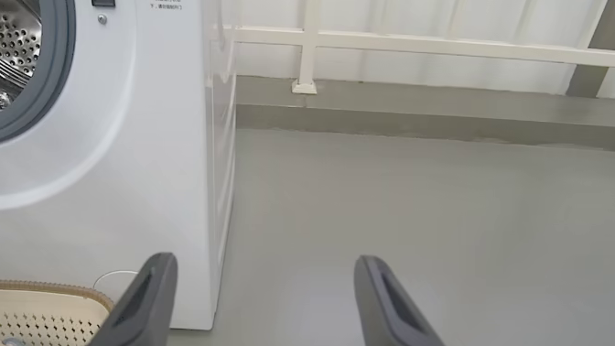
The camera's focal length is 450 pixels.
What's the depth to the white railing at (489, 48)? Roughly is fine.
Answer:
It's roughly 124 cm from the lens.
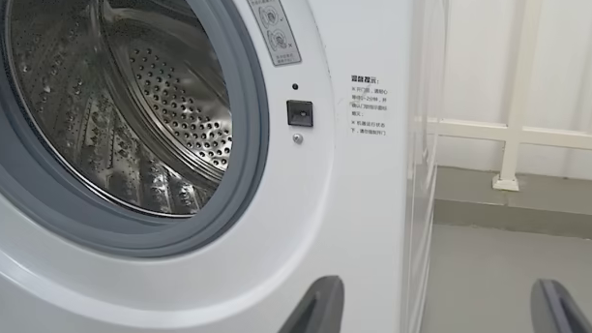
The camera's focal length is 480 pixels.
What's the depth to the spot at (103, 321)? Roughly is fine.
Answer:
It's roughly 56 cm from the lens.
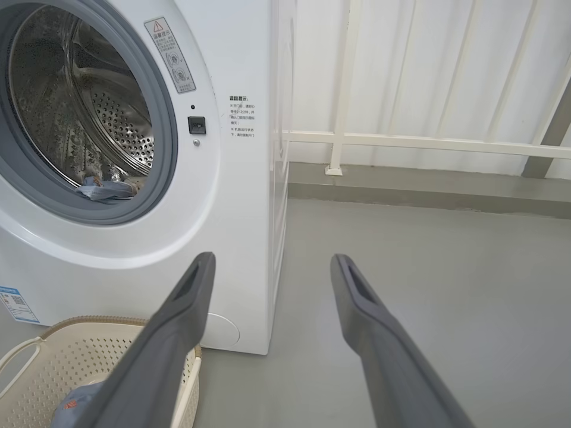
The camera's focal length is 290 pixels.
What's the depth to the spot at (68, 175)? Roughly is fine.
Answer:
It's roughly 49 cm from the lens.
